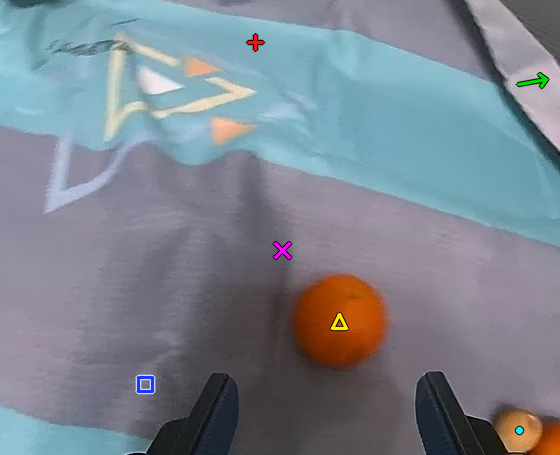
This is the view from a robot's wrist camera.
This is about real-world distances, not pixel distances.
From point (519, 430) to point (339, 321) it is 11.8 cm.
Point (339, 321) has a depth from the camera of 18.7 cm.
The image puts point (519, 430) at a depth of 18.4 cm.
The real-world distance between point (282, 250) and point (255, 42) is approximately 24.7 cm.
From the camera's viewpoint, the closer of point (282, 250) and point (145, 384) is point (145, 384).
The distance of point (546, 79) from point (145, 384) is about 46.2 cm.
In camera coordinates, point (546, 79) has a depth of 38.2 cm.
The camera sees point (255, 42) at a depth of 38.9 cm.
